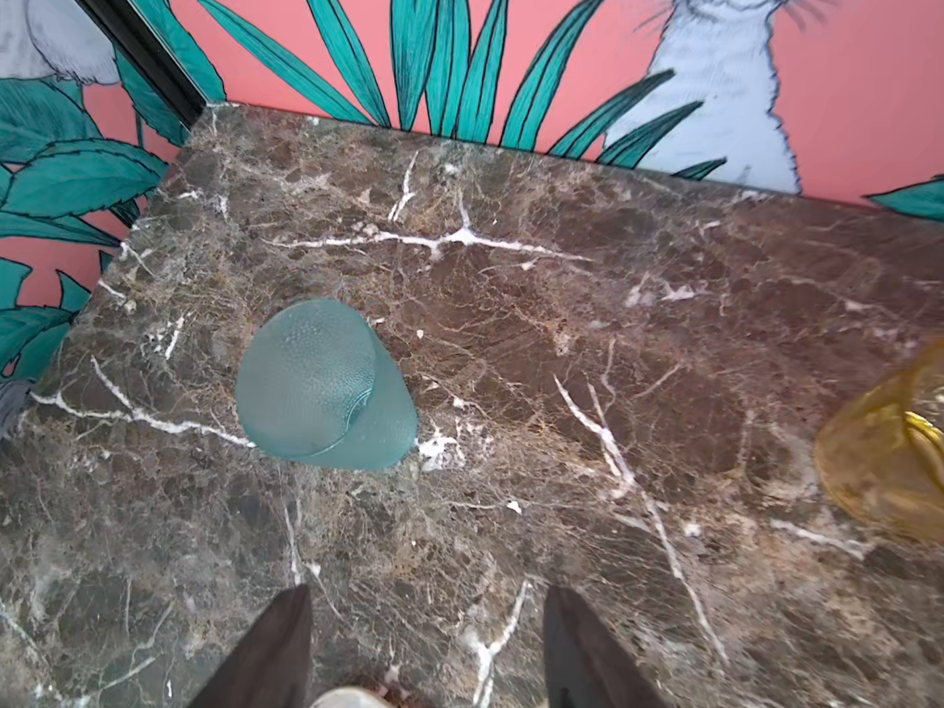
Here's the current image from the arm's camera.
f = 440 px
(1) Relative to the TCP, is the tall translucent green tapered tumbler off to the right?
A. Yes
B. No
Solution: B
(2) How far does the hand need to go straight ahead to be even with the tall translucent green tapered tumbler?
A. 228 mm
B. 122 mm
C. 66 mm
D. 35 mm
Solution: B
